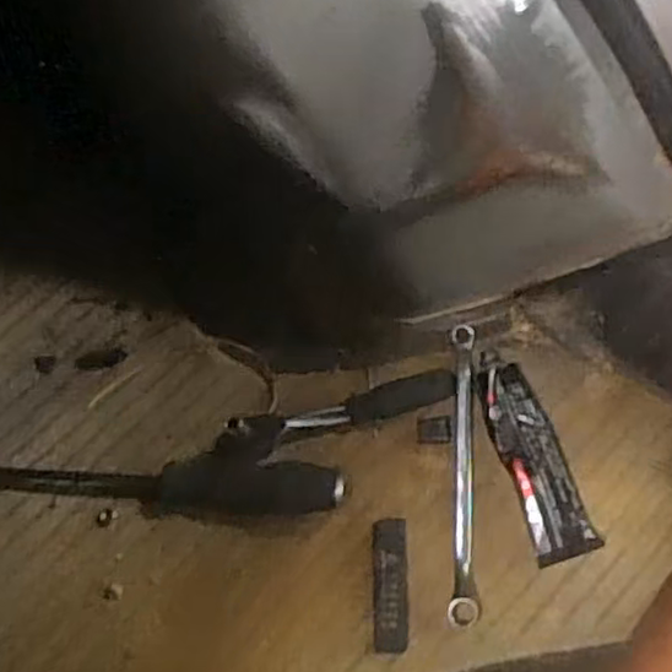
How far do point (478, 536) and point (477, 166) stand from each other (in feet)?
0.770

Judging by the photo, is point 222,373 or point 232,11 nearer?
point 232,11

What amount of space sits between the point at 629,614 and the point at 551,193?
267mm

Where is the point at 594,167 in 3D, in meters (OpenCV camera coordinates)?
(0.165, -0.108, 0.515)

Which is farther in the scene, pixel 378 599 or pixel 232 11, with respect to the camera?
pixel 378 599

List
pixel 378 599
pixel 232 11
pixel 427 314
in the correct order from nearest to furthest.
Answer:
pixel 232 11 < pixel 378 599 < pixel 427 314

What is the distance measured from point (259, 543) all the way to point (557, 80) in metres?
0.344

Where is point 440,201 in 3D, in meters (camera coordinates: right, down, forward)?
(0.064, -0.082, 0.496)

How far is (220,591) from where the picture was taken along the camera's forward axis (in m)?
0.524

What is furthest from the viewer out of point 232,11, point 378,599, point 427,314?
point 427,314

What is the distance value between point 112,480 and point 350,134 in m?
0.272

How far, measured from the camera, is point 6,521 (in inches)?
21.46

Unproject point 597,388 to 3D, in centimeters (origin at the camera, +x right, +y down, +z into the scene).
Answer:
(17.6, 3.5, 54.5)

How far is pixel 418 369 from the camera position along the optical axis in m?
0.560

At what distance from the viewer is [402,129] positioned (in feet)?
1.549

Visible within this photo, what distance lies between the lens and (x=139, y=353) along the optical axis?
0.578 m

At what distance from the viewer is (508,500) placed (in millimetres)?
533

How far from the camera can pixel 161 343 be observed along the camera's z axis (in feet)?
1.895

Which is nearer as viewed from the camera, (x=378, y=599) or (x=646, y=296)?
(x=378, y=599)

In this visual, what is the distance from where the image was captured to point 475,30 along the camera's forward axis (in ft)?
1.517

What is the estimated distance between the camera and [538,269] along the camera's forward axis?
0.554 meters

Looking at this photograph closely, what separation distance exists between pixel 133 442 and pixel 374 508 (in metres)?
0.168

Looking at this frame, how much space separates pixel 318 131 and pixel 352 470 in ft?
0.715
